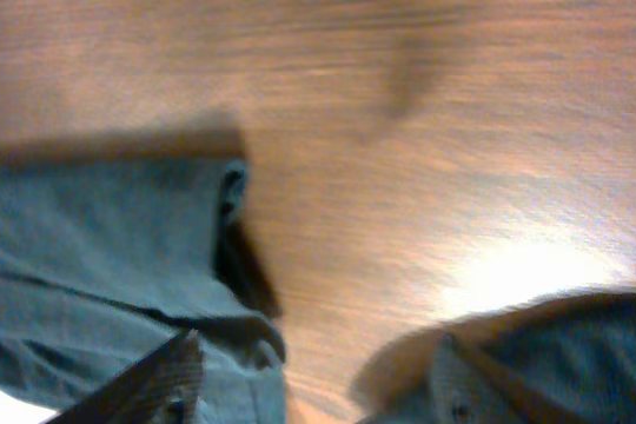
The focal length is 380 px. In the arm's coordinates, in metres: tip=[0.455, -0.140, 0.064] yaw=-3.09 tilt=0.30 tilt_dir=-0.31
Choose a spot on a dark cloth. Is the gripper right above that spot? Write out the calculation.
Dark cloth: at (80, 277)
Where the gripper would land: (366, 242)
Gap right in the image ~ -0.141 m
Gap up in the image ~ -0.029 m
Image right, in the arm's axes = (cos(yaw), sin(yaw)) = (cos(-3.09), sin(-3.09)) = (-0.999, -0.052)
Image up, in the arm's axes = (-sin(yaw), cos(yaw)) = (0.052, -0.999)
Move = gap right * image right + gap up * image up = -0.141 * (-0.999, -0.052) + (-0.029) * (0.052, -0.999) = (0.139, 0.036) m
Goal = tip + move = (0.455, -0.140) + (0.139, 0.036) = (0.594, -0.104) m
Distance to move = sqrt(0.139**2 + 0.036**2) = 0.144 m
Lined up (within 0.02 m)? 0.144 >= 0.02, so no
